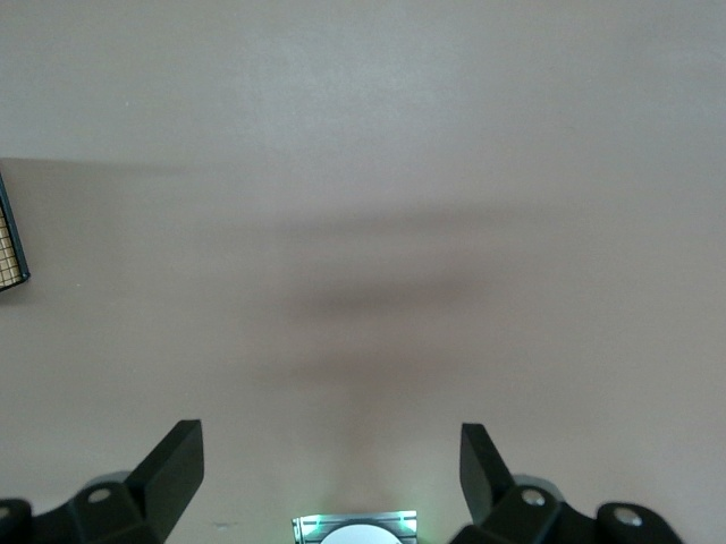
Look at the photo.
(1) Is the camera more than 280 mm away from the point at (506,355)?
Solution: Yes.
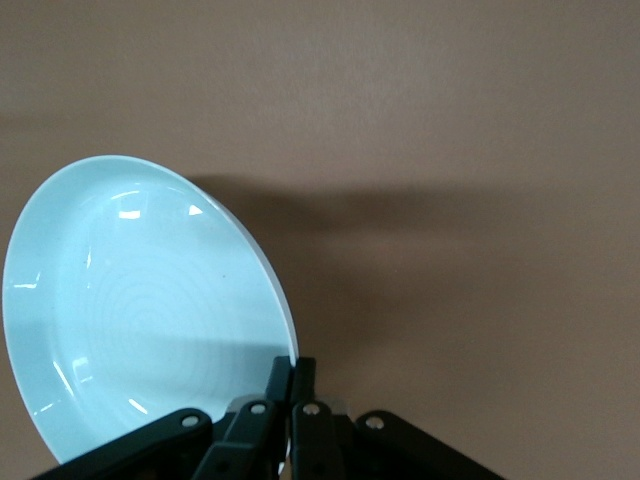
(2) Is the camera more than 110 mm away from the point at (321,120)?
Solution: Yes.
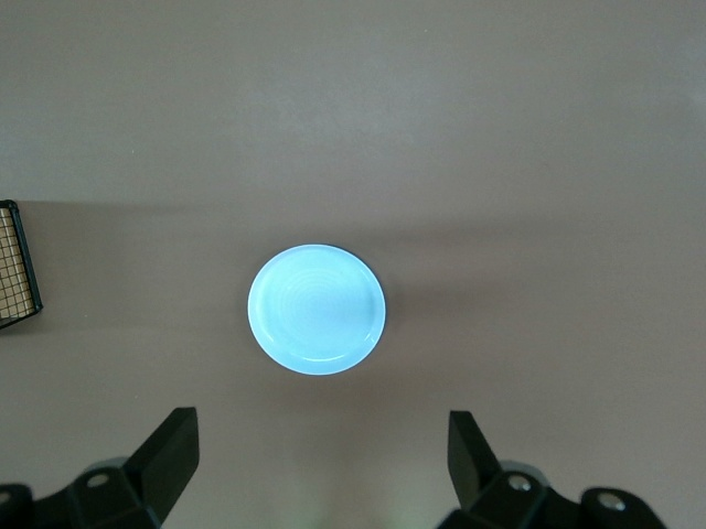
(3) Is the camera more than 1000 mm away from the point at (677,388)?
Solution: No.
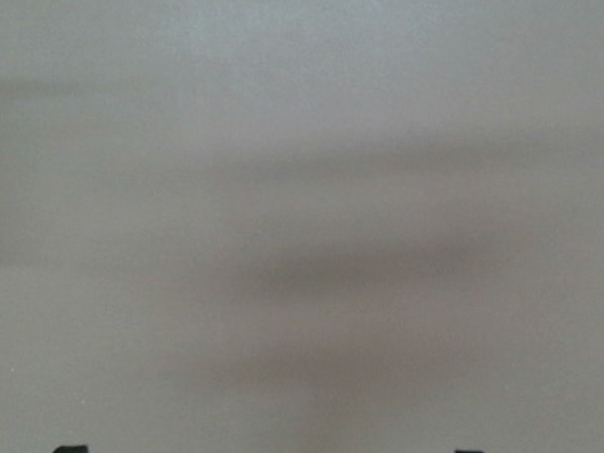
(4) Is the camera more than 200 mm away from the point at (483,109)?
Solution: Yes.
